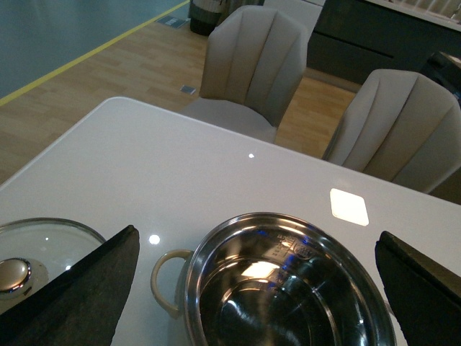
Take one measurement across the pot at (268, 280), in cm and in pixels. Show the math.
Physical span ≈ 27.6 cm
Opposite edges: (151, 279), (370, 278)
Apparent span = sqrt((370 - 151)^2 + (279 - 278)^2) = 219 px
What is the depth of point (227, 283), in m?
0.399
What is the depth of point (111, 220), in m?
0.502
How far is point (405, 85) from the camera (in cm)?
108.8
